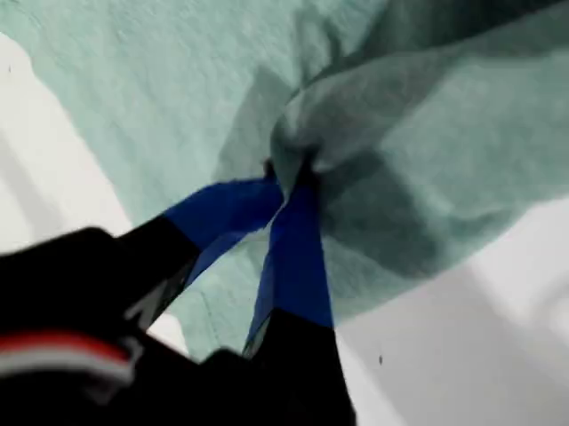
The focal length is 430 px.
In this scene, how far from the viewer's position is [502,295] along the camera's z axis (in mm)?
123
